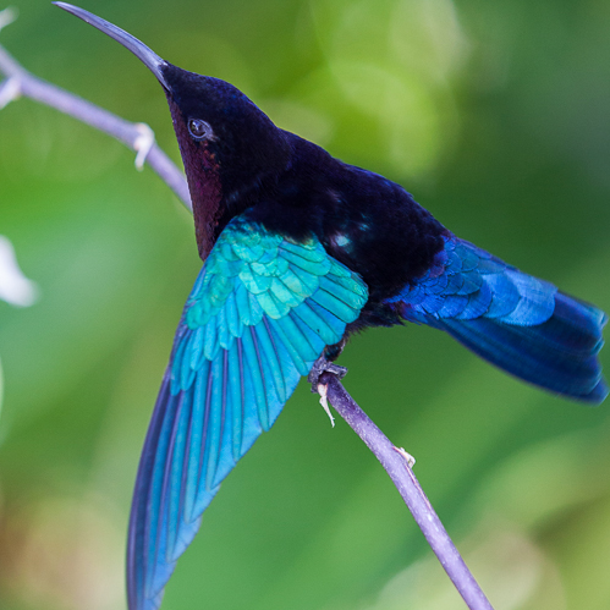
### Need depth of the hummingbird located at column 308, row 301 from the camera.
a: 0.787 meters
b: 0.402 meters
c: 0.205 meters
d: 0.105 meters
c

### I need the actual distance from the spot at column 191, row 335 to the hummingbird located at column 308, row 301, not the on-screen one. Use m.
0.018 meters

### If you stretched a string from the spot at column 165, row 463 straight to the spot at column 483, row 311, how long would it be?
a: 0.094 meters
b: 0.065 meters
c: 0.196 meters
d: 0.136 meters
b

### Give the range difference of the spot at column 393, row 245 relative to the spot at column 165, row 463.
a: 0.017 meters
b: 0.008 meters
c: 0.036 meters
c

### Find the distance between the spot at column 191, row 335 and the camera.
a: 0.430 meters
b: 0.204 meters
b

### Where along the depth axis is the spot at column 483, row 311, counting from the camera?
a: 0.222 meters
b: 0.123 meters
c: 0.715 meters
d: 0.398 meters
a

